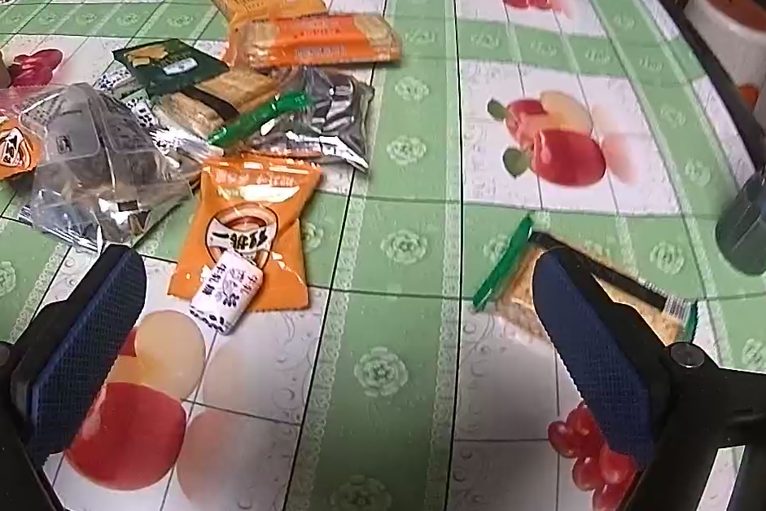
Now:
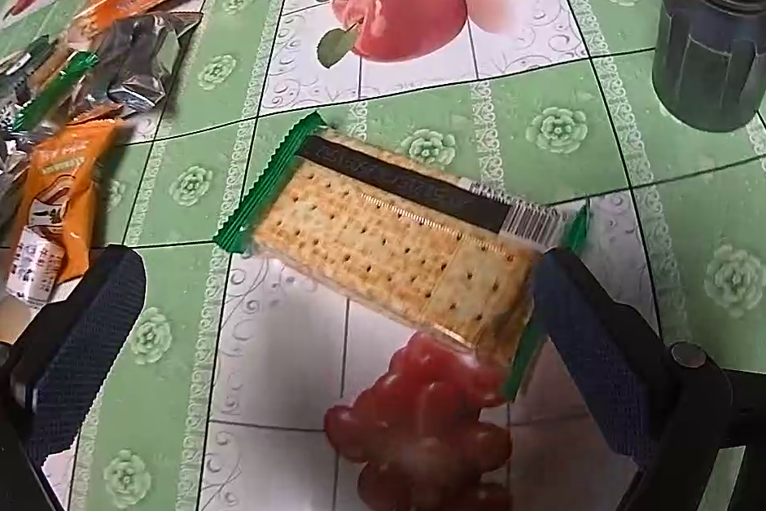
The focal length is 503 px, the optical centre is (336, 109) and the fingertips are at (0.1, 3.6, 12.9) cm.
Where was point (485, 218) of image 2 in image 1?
[655, 303]
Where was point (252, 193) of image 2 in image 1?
[499, 265]
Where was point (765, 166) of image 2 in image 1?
out of view
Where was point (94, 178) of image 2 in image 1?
[298, 217]
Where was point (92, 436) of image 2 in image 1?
[313, 464]
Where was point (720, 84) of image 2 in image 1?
[763, 249]
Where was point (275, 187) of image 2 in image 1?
[520, 264]
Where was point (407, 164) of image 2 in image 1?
[607, 263]
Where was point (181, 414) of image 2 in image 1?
[423, 437]
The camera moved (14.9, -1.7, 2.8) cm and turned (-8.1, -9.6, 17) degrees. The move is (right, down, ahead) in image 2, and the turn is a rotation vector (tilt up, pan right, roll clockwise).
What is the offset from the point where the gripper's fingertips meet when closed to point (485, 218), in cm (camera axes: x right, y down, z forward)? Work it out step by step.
In image 1: (655, 303)
Lens distortion: too large to triangulate
Depth by eye ≈ 13.4 cm
Right of the camera ≈ 4.2 cm
Down from the camera ≈ 3.1 cm
From the fingertips = (right, down, depth) − fingertips = (4.2, 3.1, 13.4) − (0.1, 3.6, 12.9) = (4.1, -0.5, 0.5) cm
Would the fingertips close on that exact spot? maybe
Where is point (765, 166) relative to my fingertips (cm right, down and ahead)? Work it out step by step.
In image 1: out of view, so can't triangulate
Depth by eye ≈ 12.3 cm
Right of the camera ≈ 14.6 cm
Down from the camera ≈ 2.0 cm
From the fingertips = (right, down, depth) − fingertips = (14.6, 2.0, 12.3) − (0.1, 3.6, 12.9) = (14.5, -1.6, -0.6) cm
Would the fingertips close on that exact spot? no
